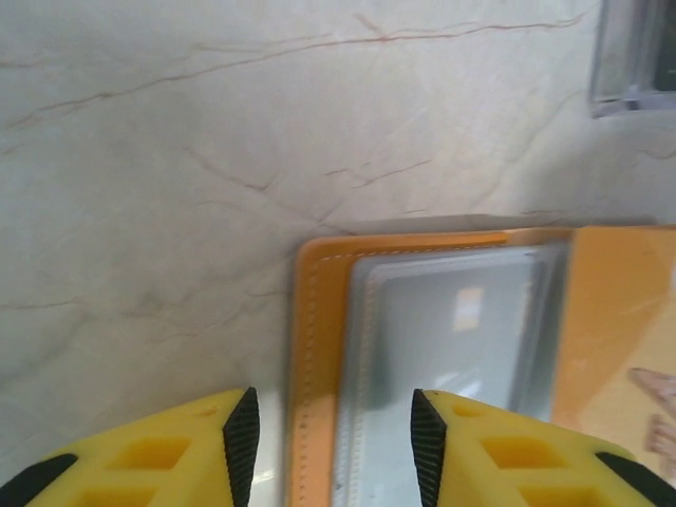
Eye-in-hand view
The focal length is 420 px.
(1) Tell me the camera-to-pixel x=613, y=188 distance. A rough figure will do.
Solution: 5 in.
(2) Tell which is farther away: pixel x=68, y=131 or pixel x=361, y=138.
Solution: Pixel x=361, y=138.
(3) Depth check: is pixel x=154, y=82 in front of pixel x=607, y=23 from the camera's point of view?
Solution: Yes.
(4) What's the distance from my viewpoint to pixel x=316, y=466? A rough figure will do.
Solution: 4 in.
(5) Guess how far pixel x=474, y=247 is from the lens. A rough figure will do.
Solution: 4 in.
